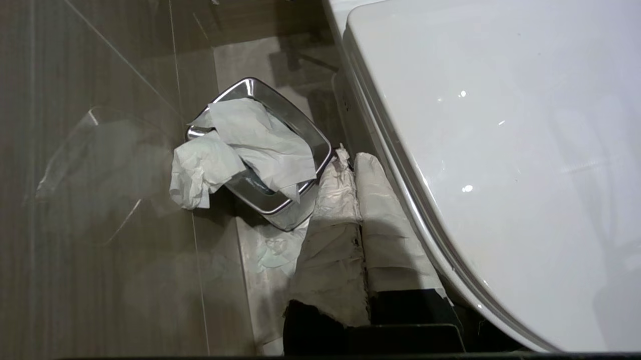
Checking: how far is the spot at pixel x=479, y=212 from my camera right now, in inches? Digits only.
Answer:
14.1
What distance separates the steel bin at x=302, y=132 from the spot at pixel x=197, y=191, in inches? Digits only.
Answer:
7.8
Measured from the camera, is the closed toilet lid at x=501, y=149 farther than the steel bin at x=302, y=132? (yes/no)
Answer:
no
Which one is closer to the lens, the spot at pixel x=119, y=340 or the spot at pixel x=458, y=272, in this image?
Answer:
spot at pixel x=119, y=340
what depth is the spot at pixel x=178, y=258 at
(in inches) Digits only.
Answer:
17.9
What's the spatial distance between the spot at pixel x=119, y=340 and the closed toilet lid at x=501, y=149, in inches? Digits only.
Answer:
17.4
